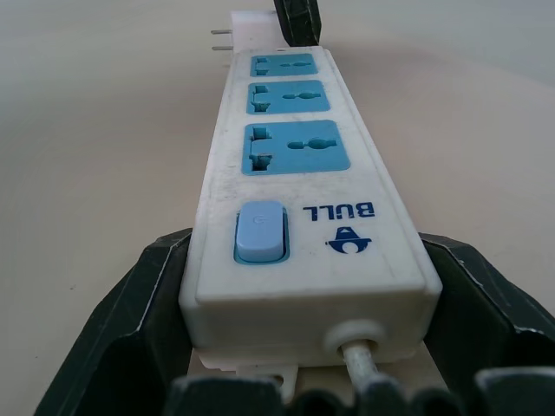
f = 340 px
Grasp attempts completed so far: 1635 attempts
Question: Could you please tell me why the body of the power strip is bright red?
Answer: It's actually white, not red.

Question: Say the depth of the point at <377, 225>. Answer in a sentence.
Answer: The image puts the point at <377, 225> at a depth of 80 millimeters.

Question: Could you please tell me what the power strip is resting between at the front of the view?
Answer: The power strip is between the two dark gripper fingers.

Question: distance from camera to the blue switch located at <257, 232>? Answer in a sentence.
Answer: The camera sees the blue switch located at <257, 232> at a depth of 77 millimeters.

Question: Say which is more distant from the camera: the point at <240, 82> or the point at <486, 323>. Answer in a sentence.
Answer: Between the point at <486, 323> and the point at <240, 82>, the one that lies farther from the camera is the point at <240, 82>.

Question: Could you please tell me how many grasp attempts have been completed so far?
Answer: So far, 1635 grasp attempts have been completed.

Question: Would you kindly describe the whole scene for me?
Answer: A power strip lies on a plain, pale surface, with its sockets running away from the camera and its lettering upside down. Dark gripper fingers sit on either side of its near end, where a pale cord comes out. At the far end there is a dark object and a pair of metal prongs sticking out to the left.

